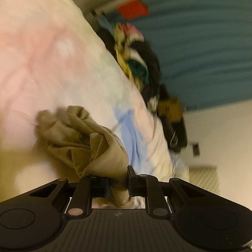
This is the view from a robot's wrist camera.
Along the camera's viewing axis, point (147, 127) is 71.4 cm out.
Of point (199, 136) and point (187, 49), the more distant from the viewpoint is point (199, 136).
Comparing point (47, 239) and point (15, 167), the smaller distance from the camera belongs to point (47, 239).
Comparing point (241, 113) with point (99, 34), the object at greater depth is point (241, 113).
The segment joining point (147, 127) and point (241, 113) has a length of 186.0 cm.
